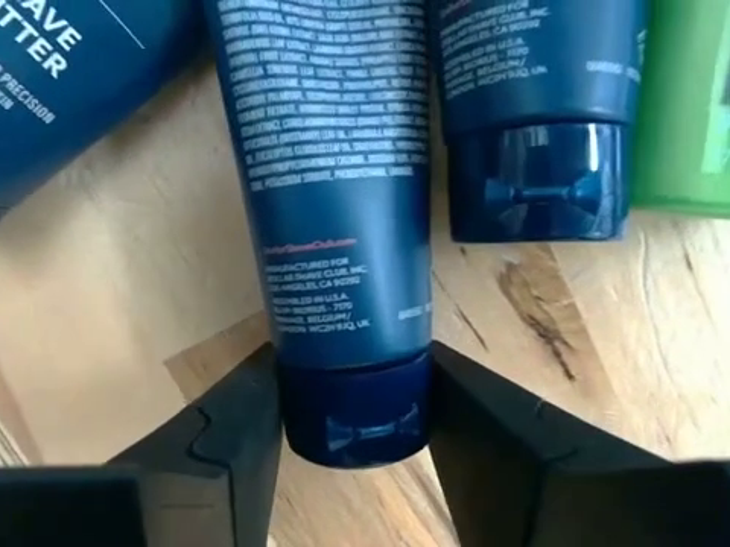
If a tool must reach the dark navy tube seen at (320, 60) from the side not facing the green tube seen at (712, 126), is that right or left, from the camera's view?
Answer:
left
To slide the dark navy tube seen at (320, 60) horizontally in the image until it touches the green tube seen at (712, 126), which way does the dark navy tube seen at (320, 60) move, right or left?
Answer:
right
